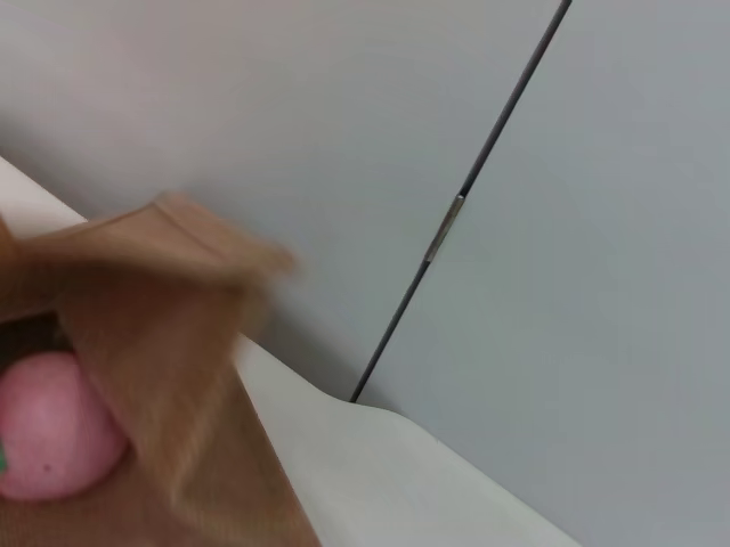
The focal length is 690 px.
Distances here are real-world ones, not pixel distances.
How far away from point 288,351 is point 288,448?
0.085m

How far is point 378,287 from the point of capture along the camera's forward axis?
0.394m

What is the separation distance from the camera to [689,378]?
319 millimetres

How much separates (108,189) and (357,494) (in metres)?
0.270

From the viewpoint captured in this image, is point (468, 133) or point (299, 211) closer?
point (468, 133)

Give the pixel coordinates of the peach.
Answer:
[51,427]

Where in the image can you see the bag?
(161, 296)

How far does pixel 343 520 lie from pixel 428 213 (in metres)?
0.168

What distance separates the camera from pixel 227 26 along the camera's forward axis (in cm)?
36.9

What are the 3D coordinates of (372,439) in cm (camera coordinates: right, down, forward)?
(0.0, 9.8, 41.1)

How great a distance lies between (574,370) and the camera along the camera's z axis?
0.349m

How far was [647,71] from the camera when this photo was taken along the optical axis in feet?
0.889

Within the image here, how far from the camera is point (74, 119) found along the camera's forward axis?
0.467 metres

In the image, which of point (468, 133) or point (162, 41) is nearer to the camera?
point (468, 133)

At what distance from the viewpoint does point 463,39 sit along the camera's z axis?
30.4 centimetres

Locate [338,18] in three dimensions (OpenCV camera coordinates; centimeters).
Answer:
(-1.6, -12.2, 33.1)

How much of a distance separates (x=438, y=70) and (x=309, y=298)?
0.555ft

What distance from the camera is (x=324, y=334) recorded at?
0.434 m
